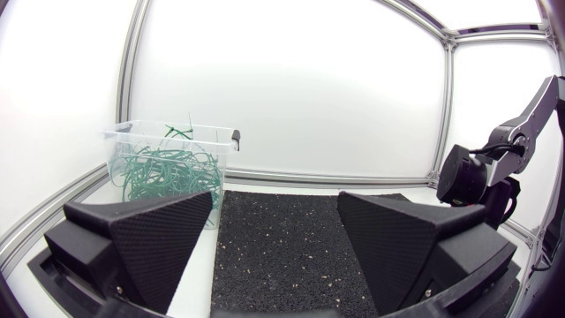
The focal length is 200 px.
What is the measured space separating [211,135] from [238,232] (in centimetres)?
23.5

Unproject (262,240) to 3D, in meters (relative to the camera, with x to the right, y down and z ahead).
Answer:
(-0.020, 0.172, 0.327)

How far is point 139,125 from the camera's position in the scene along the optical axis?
1.414 ft

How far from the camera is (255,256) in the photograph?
283 millimetres

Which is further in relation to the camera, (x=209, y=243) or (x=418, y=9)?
(x=418, y=9)

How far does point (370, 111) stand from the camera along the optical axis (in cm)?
66.8

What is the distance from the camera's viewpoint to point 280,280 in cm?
23.7

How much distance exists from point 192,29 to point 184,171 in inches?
18.34

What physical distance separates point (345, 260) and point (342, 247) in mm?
37

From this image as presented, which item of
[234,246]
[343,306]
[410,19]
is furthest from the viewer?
[410,19]

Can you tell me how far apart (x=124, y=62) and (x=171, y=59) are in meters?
0.163

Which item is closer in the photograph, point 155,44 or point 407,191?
point 155,44

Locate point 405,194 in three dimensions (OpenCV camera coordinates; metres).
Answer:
(0.516, 0.199, 0.647)

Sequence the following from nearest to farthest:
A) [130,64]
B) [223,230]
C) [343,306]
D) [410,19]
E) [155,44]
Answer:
[343,306] → [223,230] → [130,64] → [155,44] → [410,19]

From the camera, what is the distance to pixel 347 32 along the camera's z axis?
58.9 cm

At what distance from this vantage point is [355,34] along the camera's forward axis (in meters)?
0.594

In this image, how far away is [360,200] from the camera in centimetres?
7.9

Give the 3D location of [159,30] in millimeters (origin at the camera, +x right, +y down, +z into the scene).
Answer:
(-372, -368, 494)

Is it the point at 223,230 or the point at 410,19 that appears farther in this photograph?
the point at 410,19

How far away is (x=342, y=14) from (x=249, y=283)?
2.575ft

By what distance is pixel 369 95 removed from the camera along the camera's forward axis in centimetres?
65.4

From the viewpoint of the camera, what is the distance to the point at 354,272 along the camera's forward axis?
0.837 ft

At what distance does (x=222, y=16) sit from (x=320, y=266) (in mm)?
686
